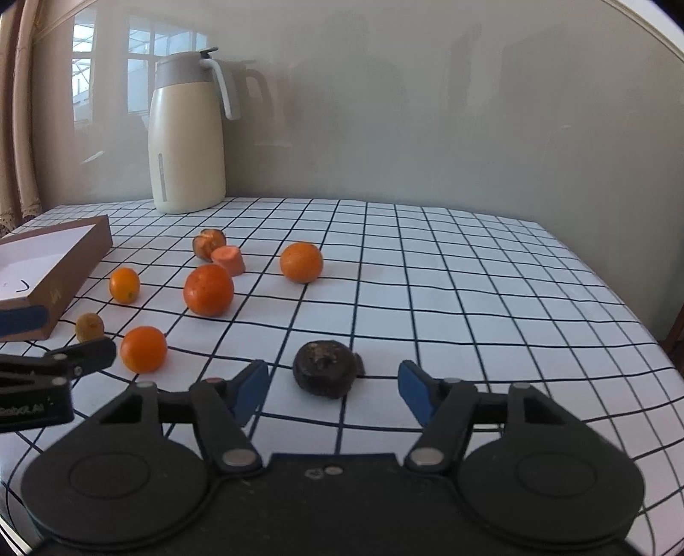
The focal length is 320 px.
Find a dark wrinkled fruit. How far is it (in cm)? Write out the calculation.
Position in the image: (326, 374)
Endpoints: (298, 350), (351, 385)
Size in the image = sqrt((351 - 298)^2 + (385 - 350)^2) = 64 px
True size ≈ 3.8 cm
Distance from the camera = focal length * true size / size in the image = 320 * 3.8 / 64 = 19.0 cm
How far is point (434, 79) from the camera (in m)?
0.425
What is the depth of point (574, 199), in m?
0.480
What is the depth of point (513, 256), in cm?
36.9
